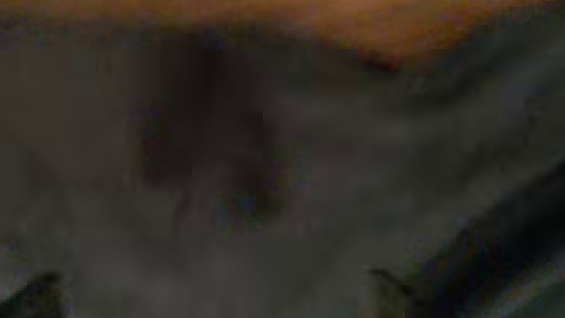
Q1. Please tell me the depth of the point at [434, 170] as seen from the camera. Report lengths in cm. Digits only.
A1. 11.9

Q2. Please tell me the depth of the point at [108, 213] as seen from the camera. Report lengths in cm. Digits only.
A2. 11.5

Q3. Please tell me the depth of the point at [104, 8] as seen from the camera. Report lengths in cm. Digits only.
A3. 10.7

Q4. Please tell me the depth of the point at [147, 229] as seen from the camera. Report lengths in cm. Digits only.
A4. 11.6

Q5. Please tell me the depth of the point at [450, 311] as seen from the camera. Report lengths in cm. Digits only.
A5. 12.8

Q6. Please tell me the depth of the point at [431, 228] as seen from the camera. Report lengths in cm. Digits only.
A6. 12.3

